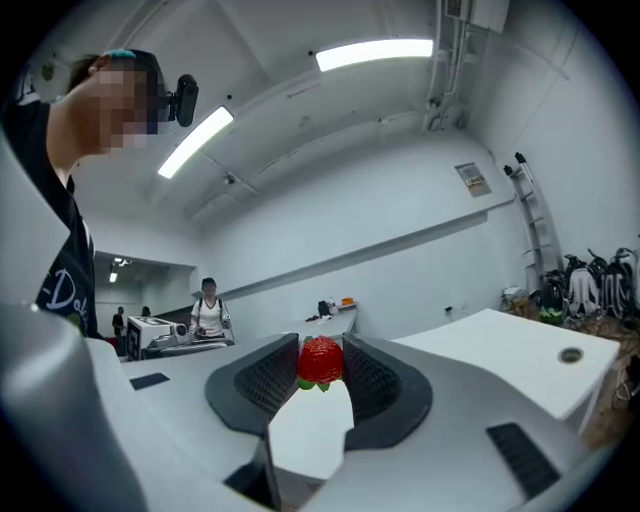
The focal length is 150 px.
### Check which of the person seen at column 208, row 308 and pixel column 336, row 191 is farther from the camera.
Pixel column 336, row 191.

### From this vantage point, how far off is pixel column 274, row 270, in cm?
About 232.5 centimeters.

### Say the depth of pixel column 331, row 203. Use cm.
About 219.1 centimeters.

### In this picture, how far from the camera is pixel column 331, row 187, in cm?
About 222.3 centimeters.

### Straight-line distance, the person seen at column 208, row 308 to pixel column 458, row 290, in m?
About 3.156 meters.

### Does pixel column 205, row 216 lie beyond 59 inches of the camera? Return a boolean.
True

